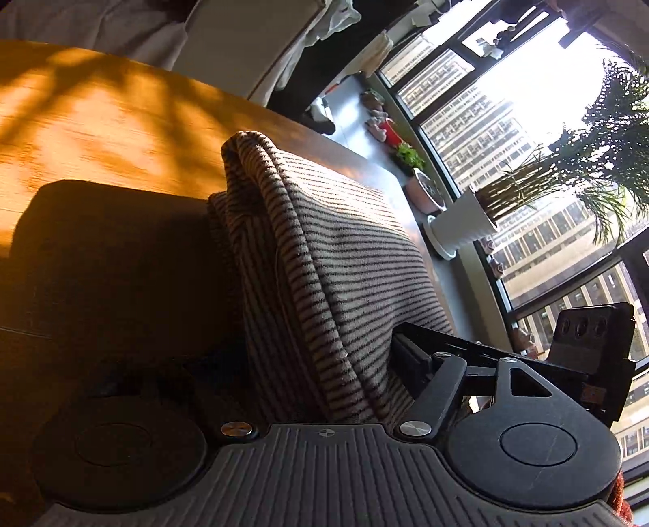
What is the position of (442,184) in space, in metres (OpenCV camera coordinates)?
(0.911, -0.642, 2.171)

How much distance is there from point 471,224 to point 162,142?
5.675 feet

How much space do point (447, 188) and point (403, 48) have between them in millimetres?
2215

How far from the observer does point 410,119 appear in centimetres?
260.4

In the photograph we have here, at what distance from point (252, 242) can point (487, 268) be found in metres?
1.997

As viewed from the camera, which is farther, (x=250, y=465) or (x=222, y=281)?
(x=222, y=281)

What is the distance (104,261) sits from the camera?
0.407 ft

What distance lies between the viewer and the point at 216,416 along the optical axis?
2.60 inches

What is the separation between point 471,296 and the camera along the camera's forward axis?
5.865 ft

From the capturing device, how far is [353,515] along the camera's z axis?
0.123 feet

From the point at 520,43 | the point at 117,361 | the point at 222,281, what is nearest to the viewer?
the point at 117,361

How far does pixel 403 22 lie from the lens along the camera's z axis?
2696 millimetres

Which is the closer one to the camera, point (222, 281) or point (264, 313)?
point (264, 313)

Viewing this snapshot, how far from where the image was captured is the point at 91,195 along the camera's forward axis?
0.431 feet

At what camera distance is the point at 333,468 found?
49mm

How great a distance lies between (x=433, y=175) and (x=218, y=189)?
7.699ft

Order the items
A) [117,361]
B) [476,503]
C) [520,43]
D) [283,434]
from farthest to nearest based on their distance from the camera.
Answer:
[520,43] > [117,361] > [283,434] > [476,503]

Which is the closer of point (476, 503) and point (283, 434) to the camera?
point (476, 503)

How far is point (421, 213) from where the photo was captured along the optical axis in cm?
196.2

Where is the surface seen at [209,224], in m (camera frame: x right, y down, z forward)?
(-0.072, -0.027, 0.179)

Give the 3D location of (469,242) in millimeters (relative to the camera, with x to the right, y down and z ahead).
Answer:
(896, -153, 1728)

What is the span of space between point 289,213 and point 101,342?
0.341 ft
